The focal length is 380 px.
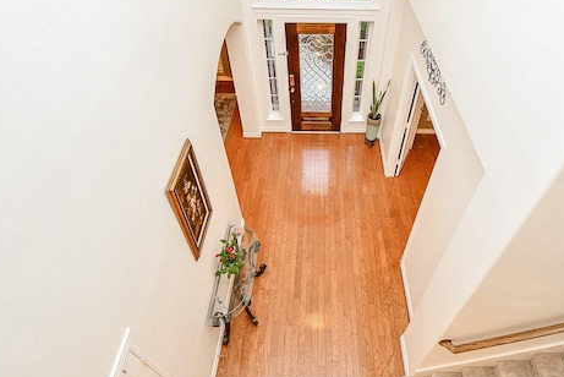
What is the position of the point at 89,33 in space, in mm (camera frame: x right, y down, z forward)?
(-826, -674, 1679)

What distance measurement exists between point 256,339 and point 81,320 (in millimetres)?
2605

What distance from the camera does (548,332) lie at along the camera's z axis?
2.42 m

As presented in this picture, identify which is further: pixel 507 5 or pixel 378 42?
pixel 378 42

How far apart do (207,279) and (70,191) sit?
6.88 ft

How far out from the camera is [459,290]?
244cm

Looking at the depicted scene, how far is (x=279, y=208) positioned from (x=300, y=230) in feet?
1.55

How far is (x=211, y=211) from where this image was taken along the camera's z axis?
11.3 ft

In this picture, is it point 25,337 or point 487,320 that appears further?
point 487,320

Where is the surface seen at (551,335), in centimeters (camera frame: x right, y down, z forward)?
(196, 107, 264)

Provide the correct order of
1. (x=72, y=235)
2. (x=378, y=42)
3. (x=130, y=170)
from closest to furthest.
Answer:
1. (x=72, y=235)
2. (x=130, y=170)
3. (x=378, y=42)

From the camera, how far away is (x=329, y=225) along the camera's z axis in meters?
4.96

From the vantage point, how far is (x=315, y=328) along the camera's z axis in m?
4.09

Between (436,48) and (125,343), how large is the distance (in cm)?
292

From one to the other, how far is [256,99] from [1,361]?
15.9 feet

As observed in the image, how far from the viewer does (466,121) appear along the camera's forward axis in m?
2.33

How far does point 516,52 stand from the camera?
1709 millimetres

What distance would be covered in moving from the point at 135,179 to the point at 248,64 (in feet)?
11.8

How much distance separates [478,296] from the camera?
224 cm

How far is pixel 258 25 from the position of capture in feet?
16.2

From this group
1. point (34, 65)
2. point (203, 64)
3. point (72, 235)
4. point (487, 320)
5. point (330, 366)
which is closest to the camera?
point (34, 65)

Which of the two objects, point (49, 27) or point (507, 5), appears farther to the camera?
point (507, 5)

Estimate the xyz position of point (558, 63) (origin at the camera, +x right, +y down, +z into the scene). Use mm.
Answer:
(1124, -509, 1409)
